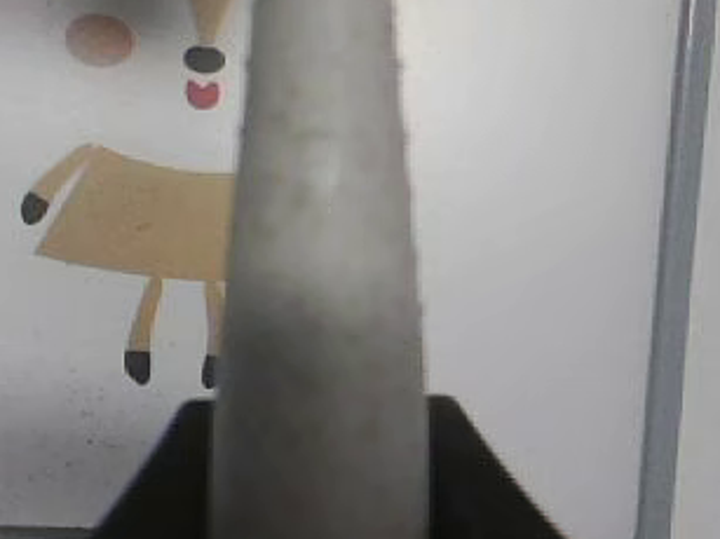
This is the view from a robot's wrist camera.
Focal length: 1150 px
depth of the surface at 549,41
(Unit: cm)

24.7 cm.

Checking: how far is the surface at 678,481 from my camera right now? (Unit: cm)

25.8 cm.

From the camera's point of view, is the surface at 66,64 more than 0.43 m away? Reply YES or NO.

NO.

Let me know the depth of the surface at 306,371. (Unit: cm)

8.8 cm.

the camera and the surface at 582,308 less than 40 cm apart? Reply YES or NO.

YES.

